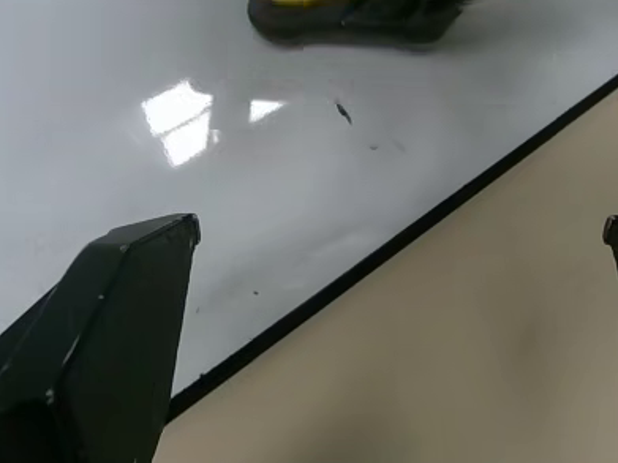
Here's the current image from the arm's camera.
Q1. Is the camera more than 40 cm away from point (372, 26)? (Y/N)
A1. N

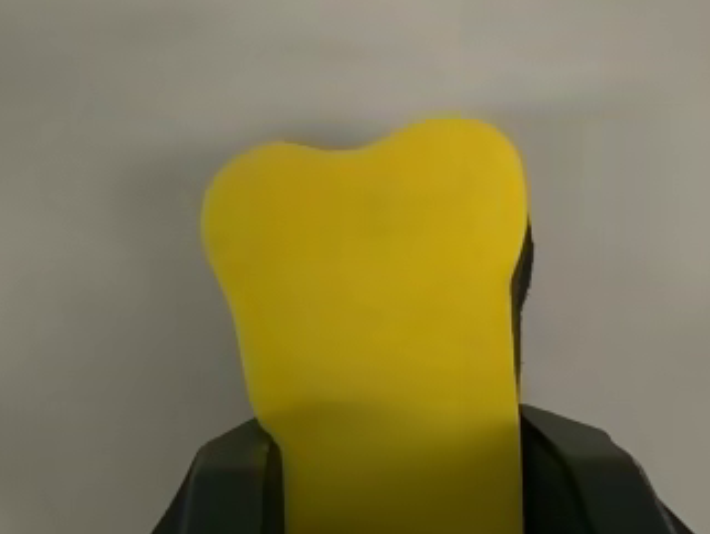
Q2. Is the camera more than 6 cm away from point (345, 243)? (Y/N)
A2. Y

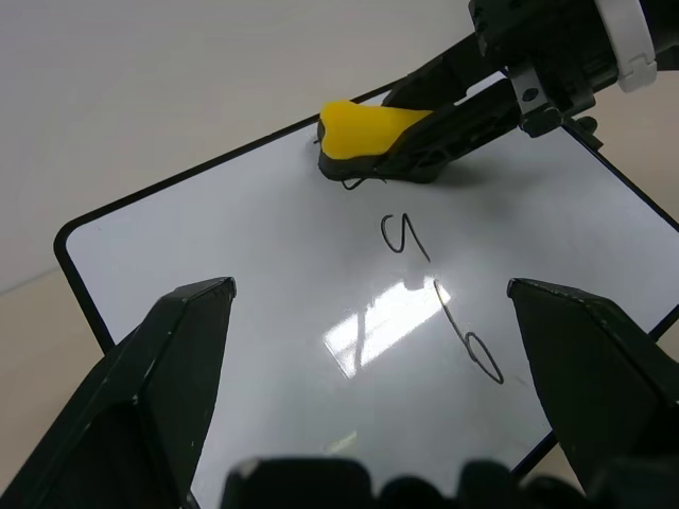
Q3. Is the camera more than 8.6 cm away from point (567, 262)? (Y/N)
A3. Y

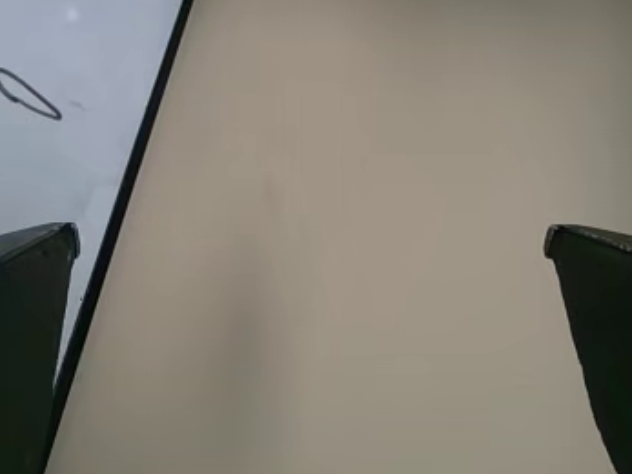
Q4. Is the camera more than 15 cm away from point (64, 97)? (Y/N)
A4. Y

